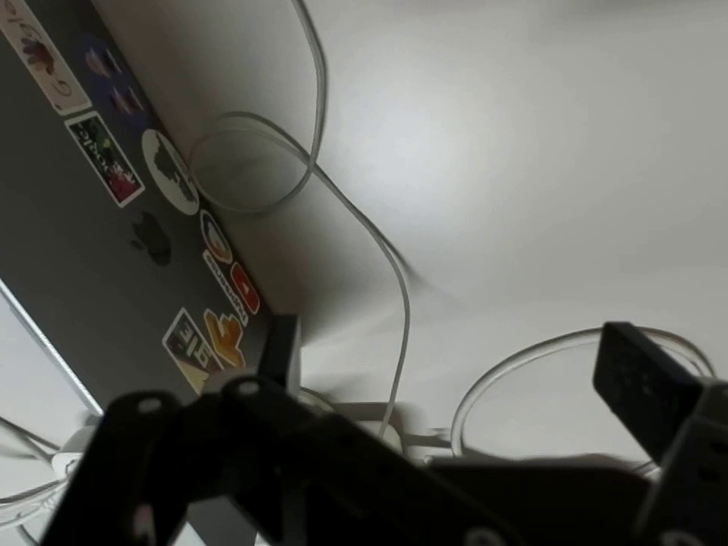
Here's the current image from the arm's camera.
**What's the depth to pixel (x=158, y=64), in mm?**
368 millimetres

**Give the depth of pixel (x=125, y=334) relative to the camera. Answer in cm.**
25.2 centimetres

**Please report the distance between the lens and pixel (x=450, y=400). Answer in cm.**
46.7 centimetres

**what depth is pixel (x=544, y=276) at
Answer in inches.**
15.9 inches

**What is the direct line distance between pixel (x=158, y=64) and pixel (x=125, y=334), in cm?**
20.6 centimetres

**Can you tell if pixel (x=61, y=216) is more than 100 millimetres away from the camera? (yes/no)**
yes

